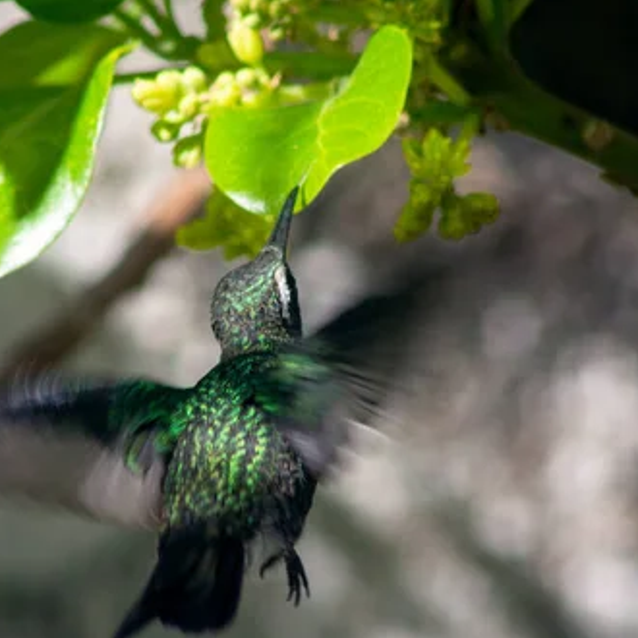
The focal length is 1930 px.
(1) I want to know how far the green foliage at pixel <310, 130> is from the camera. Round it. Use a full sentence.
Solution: The green foliage at pixel <310, 130> appears at a camera distance of 12 in.
